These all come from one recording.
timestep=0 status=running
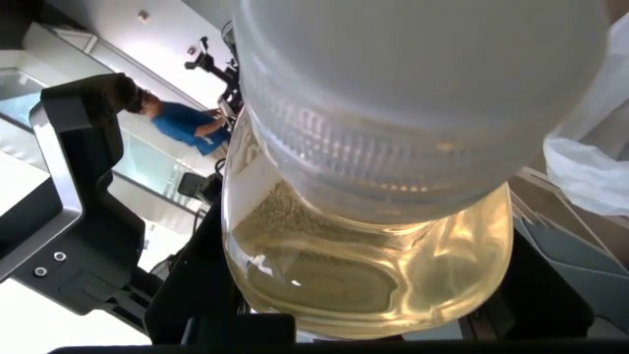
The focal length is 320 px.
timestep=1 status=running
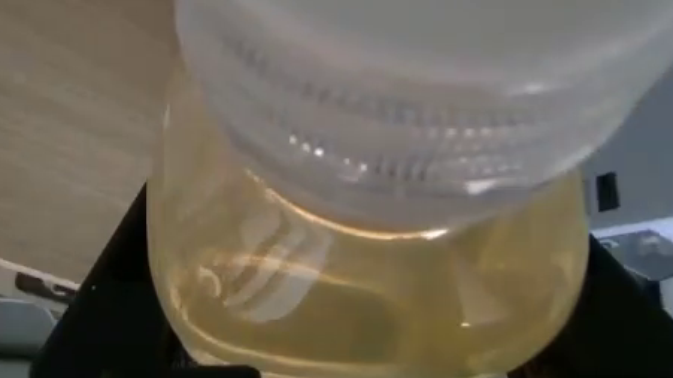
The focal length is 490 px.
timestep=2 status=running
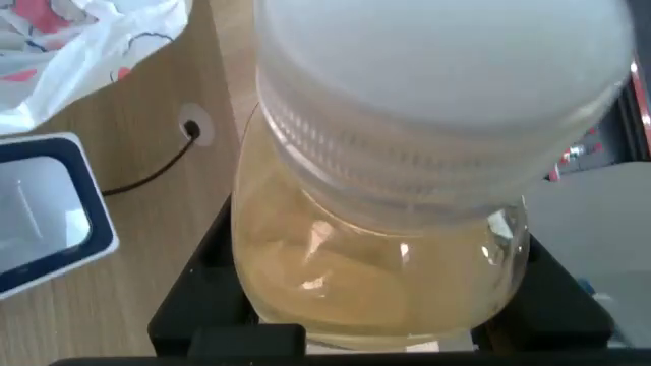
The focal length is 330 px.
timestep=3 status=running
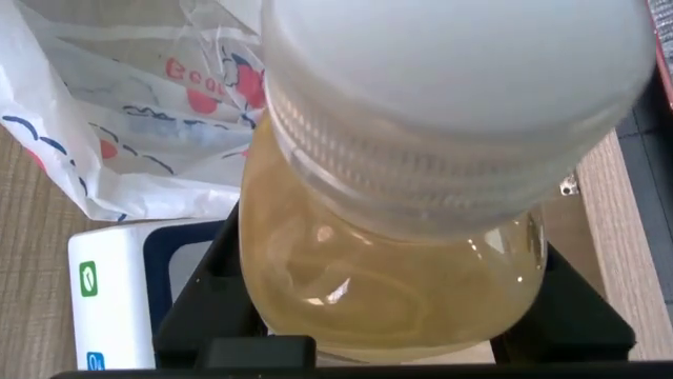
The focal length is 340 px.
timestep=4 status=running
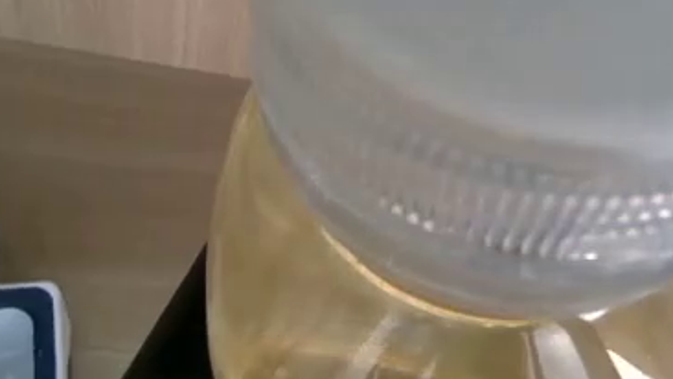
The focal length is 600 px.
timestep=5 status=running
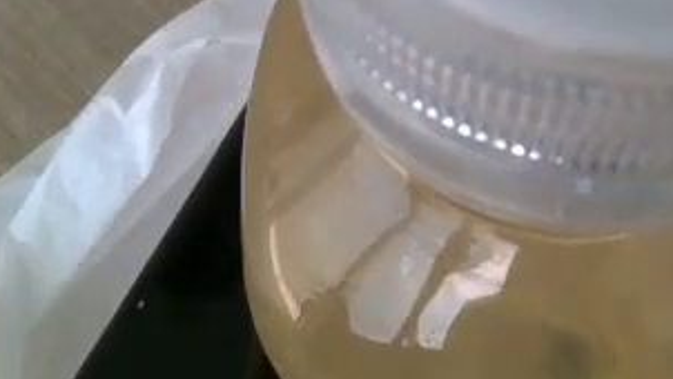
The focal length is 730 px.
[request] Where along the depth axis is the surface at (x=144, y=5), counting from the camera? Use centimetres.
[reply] 29.5 centimeters.
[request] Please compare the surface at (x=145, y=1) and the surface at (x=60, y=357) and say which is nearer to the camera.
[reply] The surface at (x=60, y=357).
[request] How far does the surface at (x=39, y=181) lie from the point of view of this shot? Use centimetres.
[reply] 20.0 centimeters.
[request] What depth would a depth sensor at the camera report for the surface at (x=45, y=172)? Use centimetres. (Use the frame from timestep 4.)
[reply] 49.9 centimeters.
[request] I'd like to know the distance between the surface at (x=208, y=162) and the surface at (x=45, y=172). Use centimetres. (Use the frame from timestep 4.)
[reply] 13.2 centimeters.
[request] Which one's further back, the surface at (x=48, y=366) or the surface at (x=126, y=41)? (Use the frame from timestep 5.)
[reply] The surface at (x=126, y=41).
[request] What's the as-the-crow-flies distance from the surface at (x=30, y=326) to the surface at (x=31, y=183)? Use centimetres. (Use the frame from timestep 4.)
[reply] 15.4 centimeters.
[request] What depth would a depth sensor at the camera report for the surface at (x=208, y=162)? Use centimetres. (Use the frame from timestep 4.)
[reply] 55.1 centimeters.
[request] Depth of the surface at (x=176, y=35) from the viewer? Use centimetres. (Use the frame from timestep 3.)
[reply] 28.6 centimeters.
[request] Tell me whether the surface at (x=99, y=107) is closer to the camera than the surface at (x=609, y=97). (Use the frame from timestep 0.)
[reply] Yes.
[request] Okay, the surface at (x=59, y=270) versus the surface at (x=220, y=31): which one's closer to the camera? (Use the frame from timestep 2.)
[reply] The surface at (x=59, y=270).
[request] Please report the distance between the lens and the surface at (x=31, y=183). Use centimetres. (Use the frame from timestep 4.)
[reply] 48.9 centimeters.
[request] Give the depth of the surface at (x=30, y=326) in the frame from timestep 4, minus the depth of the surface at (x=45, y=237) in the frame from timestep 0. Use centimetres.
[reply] 13.6 centimeters.
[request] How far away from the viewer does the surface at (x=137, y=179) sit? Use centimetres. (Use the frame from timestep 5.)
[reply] 20.0 centimeters.
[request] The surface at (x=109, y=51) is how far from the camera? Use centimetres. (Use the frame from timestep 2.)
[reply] 25.4 centimeters.
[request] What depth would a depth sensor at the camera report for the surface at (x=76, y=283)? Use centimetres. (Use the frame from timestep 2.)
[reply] 29.1 centimeters.
